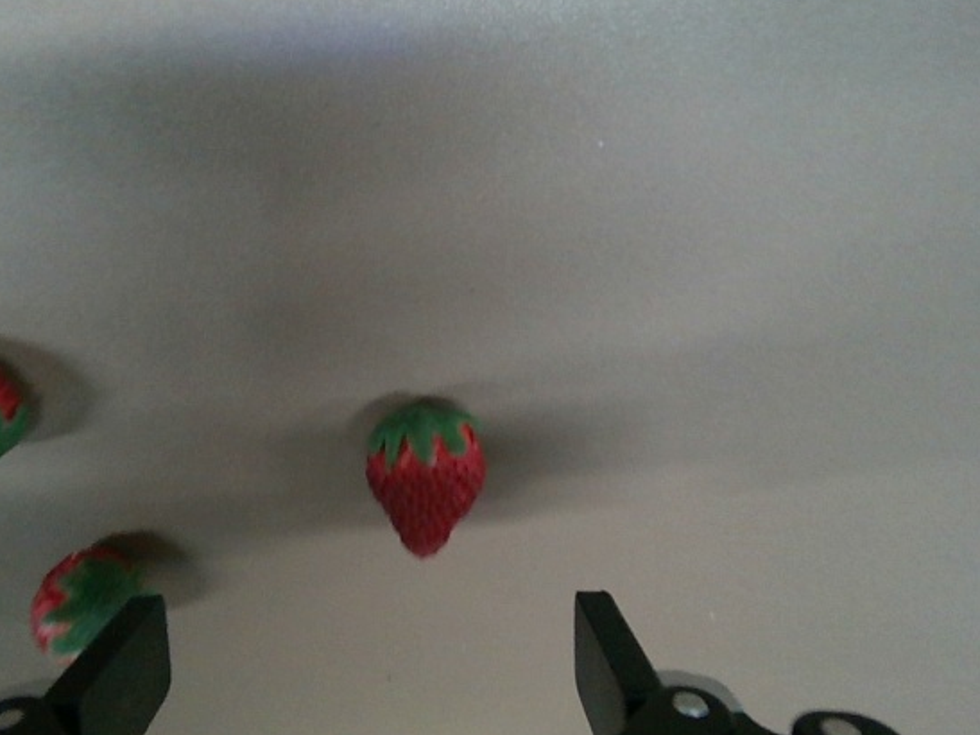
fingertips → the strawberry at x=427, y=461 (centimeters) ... 3.8
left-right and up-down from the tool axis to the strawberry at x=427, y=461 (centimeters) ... 1.3 to the right, 3.0 up
